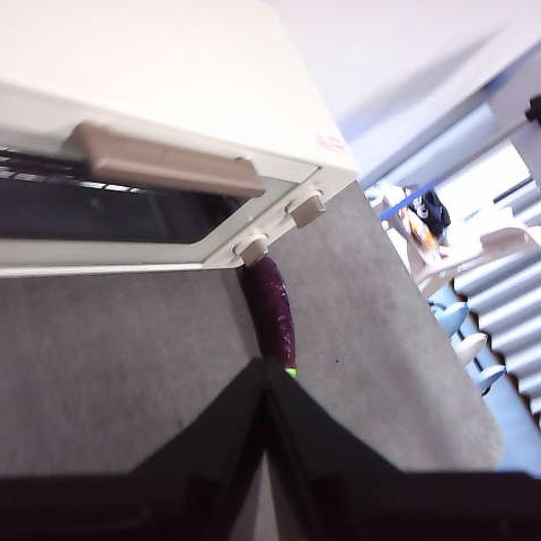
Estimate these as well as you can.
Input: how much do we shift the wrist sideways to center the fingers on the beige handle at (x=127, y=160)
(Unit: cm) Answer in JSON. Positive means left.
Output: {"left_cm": 7.1}
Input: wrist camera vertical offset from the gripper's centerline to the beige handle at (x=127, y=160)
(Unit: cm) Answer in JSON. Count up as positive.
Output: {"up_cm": 3.2}
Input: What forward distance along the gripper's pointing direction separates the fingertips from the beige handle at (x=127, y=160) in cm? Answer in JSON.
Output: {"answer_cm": 16.3}
